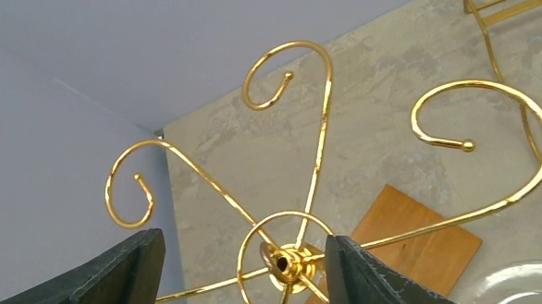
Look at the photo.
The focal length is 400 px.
Q1. I need the approach-axis distance from the fingertips to the gold hook at (396,239). In mm, please. A rough figure will do. Say it as you would aloud.
A1. One hundred forty-two millimetres.

Q2. Does the gold hook at (396,239) appear on the left or right relative to the tool tip?
A2. Right.

